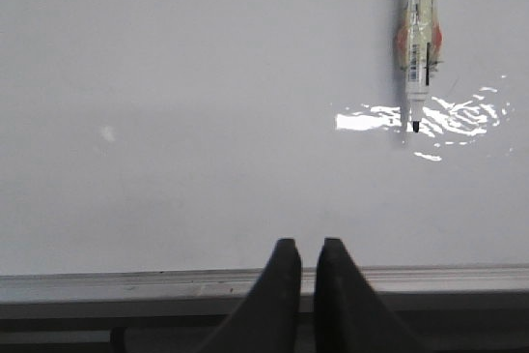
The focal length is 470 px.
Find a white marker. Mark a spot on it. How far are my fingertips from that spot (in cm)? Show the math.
Where the fingertips would meet: at (307, 273), depth: about 11.6 cm
White marker: at (419, 21), depth: about 30.1 cm
Forward = object depth - fingertip depth = 30.1 - 11.6 = 18.5 cm
Right of the fingertips: about 7.0 cm
Down from the fingertips: about -10.6 cm
Distance = sqrt(forward^2 + right^2 + down^2) = sqrt(18.5^2 + 7.0^2 + (-10.6)^2) = 22.4 cm
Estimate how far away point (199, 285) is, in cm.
32.3
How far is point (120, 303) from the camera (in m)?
0.32
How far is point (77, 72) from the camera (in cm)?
32.0
